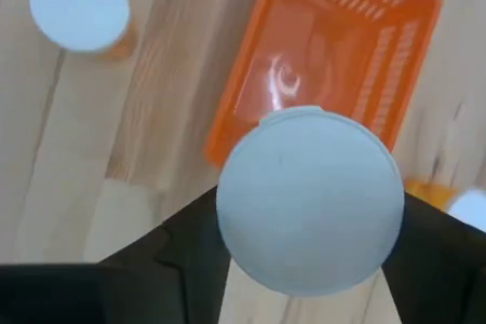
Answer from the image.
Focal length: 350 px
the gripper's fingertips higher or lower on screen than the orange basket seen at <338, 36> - lower
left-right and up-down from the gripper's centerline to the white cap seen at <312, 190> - right 0.0 cm, up 1.4 cm
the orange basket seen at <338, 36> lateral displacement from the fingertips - right 4.4 cm
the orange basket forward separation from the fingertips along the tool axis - 18.4 cm
